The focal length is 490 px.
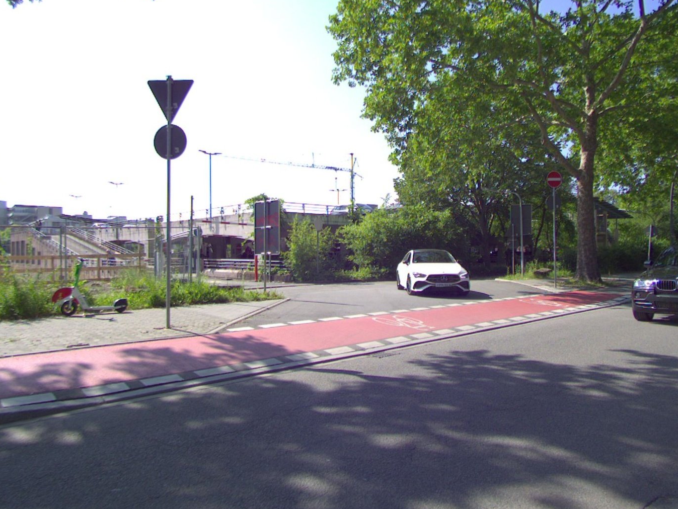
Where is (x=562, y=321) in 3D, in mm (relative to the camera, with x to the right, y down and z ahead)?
(4840, 1405, 10955)

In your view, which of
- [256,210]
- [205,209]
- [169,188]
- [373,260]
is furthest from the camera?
[205,209]

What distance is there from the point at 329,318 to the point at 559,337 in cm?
422

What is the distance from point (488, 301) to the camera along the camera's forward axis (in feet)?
44.8

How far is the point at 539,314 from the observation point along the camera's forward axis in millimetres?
11899

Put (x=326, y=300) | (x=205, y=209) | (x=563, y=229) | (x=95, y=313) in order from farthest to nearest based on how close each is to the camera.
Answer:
(x=563, y=229)
(x=205, y=209)
(x=326, y=300)
(x=95, y=313)

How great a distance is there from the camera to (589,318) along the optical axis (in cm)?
1155

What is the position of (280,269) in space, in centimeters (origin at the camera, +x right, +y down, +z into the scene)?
(-290, 72, 2437)

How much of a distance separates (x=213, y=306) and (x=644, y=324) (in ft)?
30.3

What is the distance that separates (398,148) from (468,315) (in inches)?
389

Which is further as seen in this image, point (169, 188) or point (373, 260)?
point (373, 260)

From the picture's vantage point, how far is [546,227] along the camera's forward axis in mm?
44343

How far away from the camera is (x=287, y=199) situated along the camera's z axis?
28.3m

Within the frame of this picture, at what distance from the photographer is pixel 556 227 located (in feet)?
147

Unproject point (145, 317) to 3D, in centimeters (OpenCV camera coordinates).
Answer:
(-381, 120, 956)

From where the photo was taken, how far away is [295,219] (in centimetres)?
2931

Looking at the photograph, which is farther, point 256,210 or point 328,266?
point 328,266

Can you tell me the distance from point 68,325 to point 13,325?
3.39 feet

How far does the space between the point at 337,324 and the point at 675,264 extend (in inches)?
307

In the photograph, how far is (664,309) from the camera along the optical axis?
10.7 m

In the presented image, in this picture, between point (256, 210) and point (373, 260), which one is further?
point (373, 260)

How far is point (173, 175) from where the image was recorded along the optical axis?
8.31m

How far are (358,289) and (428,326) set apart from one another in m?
8.14
